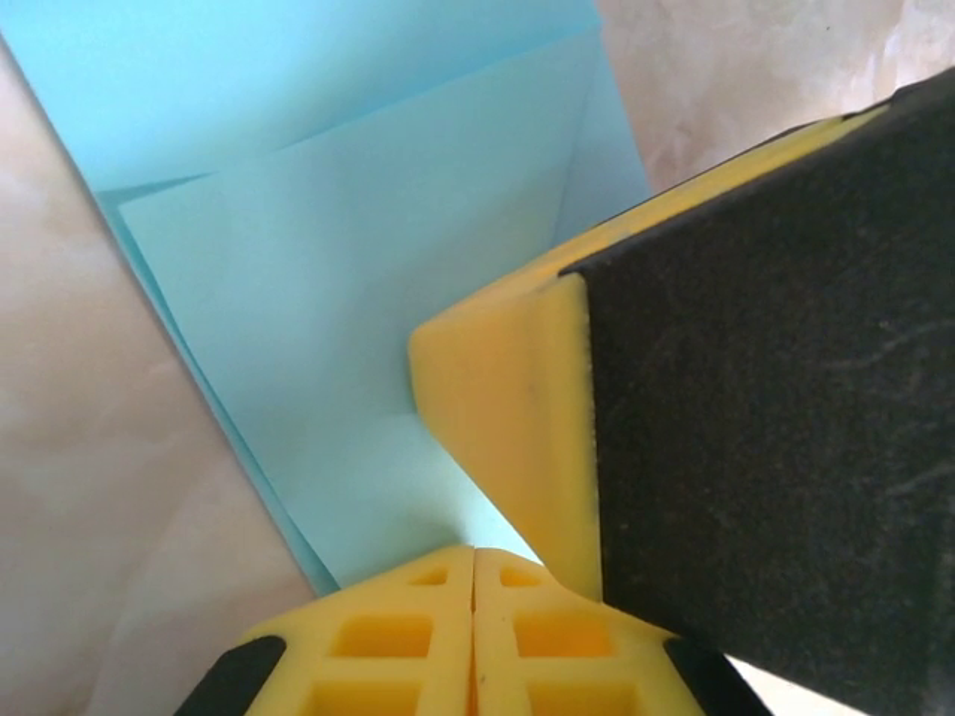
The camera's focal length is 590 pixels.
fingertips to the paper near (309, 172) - 0.066 m
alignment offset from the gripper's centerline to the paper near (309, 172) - left 0.023 m and up 0.060 m
